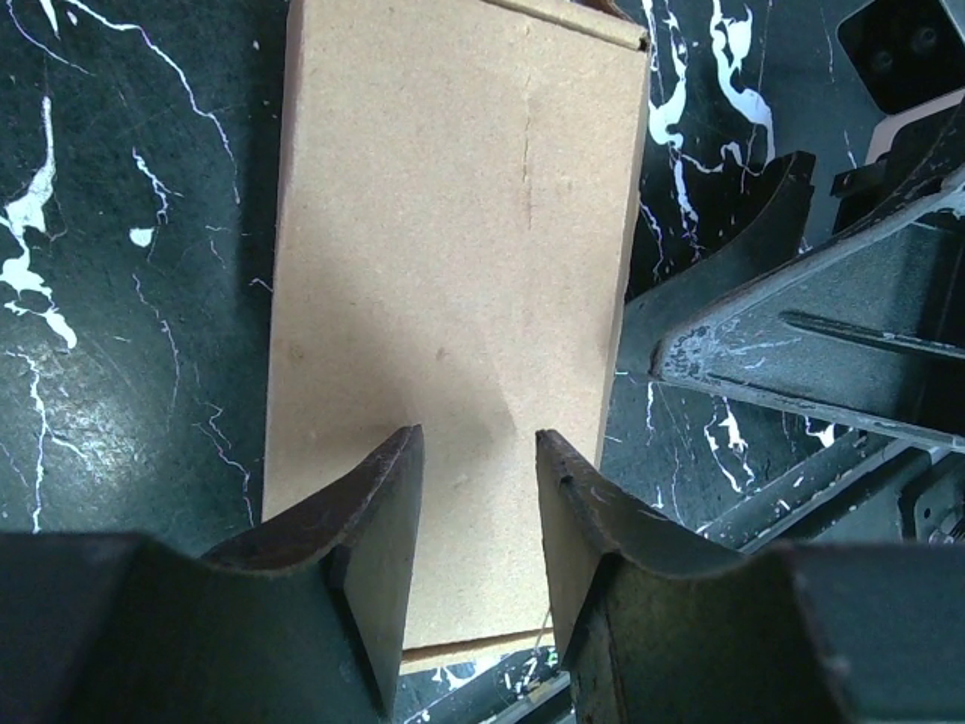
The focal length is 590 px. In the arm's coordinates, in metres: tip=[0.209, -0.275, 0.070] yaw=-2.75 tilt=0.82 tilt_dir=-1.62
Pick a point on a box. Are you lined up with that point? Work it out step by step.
Box: pixel (463, 139)
Going straight down, the gripper lands at: (460, 433)
Offset right in the image ≈ -0.003 m
Offset up in the image ≈ 0.075 m
Image right, in the arm's axes = (cos(yaw), sin(yaw)) = (cos(-2.75), sin(-2.75)) = (-0.924, -0.382)
Image up, in the arm's axes = (-sin(yaw), cos(yaw)) = (0.382, -0.924)
Move = offset right × image right + offset up × image up = -0.003 × (-0.924, -0.382) + 0.075 × (0.382, -0.924) = (0.031, -0.068) m
New position = tip + move = (0.209, -0.275) + (0.031, -0.068) = (0.240, -0.343) m
Distance to move = √(0.031² + (-0.068)²) = 0.075 m
Lined up (within 0.02 m)? 0.075 ≥ 0.02, so no
